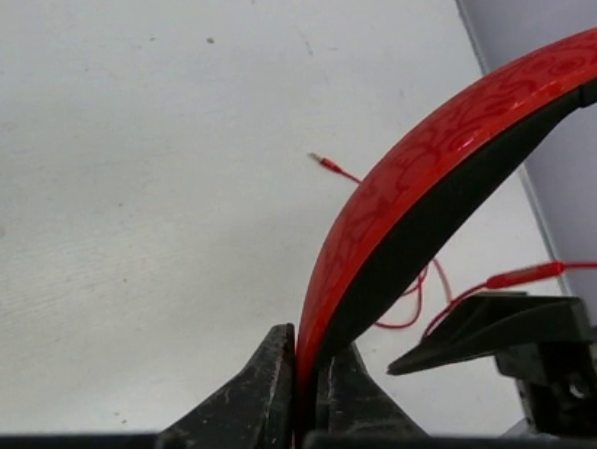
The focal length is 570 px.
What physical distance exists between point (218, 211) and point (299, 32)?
0.22 metres

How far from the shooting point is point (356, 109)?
621mm

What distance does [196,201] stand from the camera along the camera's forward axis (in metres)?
0.49

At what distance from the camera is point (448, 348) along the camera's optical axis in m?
0.33

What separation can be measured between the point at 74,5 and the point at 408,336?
0.42 m

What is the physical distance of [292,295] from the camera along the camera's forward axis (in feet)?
1.71

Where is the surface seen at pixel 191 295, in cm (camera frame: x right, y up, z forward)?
(-8.7, -5.9, 46.9)

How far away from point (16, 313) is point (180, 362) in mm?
123

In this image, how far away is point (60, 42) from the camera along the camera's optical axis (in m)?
0.47

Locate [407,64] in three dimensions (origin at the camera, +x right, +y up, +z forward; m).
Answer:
(0.129, 0.188, 0.685)

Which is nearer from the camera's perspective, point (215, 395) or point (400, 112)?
point (215, 395)

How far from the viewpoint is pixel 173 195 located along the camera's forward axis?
48.4 centimetres

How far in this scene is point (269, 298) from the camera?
0.51 meters

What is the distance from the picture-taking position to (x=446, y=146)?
100 millimetres

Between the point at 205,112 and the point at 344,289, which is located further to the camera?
the point at 205,112

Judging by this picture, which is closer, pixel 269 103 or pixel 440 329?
pixel 440 329

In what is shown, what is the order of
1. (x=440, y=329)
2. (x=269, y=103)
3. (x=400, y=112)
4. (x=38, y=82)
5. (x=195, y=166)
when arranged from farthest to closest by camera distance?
1. (x=400, y=112)
2. (x=269, y=103)
3. (x=195, y=166)
4. (x=38, y=82)
5. (x=440, y=329)

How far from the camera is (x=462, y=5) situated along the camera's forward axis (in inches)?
30.97

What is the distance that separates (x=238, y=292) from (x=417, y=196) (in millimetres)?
405

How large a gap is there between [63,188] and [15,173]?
0.107 ft

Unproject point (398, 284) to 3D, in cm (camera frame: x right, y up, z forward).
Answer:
(1.9, -1.1, 10.8)

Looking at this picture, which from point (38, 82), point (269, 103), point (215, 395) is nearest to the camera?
point (215, 395)

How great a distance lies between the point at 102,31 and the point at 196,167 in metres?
0.13
